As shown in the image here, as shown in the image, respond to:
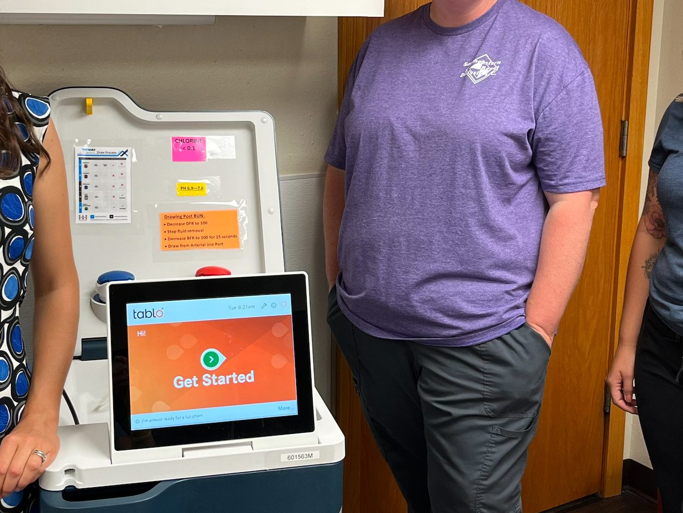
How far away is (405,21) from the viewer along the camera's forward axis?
1.85m

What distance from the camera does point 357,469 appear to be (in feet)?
7.63

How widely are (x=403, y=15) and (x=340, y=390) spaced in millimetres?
870

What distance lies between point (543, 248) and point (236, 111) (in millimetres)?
656

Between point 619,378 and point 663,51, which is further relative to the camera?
point 663,51

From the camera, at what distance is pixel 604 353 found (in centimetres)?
274

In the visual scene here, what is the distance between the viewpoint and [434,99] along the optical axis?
67.2 inches

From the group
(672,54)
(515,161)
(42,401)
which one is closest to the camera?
(42,401)

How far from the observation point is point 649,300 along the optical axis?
1769 mm

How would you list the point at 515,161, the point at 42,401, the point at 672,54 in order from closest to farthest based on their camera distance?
the point at 42,401 → the point at 515,161 → the point at 672,54

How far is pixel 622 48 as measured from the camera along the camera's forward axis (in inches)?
101

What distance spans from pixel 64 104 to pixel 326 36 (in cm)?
62

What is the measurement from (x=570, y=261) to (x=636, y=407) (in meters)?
0.35

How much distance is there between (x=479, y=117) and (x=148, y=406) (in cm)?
73

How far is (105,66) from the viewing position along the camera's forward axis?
188 centimetres

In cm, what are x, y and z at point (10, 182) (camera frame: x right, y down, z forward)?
(-46, -10, 133)

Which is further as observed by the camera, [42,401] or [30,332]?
[30,332]

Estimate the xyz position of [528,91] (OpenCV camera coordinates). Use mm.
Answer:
(328, -289, 1678)

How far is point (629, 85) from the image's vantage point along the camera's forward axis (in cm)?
257

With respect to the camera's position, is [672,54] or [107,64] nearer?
[107,64]

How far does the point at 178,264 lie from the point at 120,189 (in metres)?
0.18

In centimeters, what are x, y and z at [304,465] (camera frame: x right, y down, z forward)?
(-6, 32, 150)

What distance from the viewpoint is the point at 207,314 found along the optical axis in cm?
151
